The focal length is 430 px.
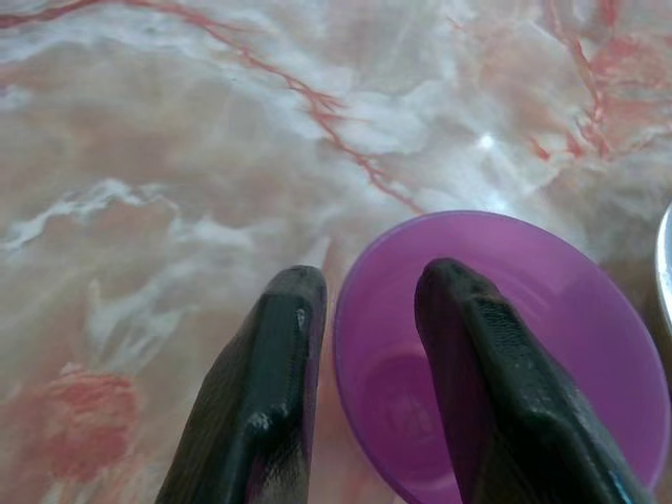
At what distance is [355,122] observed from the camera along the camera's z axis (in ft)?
0.835

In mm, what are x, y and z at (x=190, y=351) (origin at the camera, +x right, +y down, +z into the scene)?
(-60, 40, 172)

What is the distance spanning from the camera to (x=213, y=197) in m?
0.216

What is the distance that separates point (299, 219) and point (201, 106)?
0.337 feet

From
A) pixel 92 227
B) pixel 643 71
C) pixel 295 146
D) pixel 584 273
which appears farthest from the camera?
pixel 643 71

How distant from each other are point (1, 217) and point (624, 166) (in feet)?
1.102

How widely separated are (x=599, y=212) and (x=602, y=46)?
0.173 meters

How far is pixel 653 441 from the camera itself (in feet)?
0.305

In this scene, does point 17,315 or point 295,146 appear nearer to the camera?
point 17,315

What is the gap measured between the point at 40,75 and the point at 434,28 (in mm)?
267

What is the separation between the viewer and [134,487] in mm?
145

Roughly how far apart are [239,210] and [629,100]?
0.893 ft

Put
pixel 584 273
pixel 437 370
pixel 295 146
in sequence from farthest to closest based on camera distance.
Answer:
1. pixel 295 146
2. pixel 584 273
3. pixel 437 370

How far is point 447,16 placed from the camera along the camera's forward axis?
32.9cm

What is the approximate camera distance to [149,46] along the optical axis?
28.1 cm

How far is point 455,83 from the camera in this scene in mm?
283

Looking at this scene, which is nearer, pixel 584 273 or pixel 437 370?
pixel 437 370

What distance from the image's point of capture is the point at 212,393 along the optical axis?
2.49 inches

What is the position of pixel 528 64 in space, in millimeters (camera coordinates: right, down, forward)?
(136, -135, 302)

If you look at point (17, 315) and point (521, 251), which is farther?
point (17, 315)

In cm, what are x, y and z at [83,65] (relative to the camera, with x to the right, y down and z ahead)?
(-16.0, -11.8, 26.5)

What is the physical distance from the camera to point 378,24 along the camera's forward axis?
31.5 centimetres

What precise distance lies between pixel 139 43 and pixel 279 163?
0.145 meters
